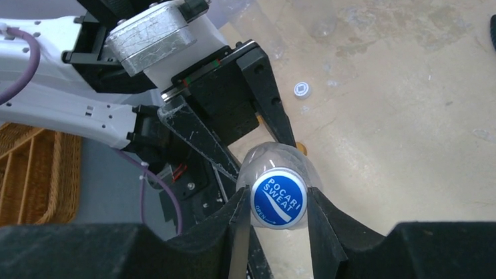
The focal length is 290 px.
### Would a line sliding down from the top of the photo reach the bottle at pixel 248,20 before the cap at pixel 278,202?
yes

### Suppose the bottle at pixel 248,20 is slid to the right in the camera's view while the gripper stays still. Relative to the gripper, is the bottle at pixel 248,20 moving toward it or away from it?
toward it

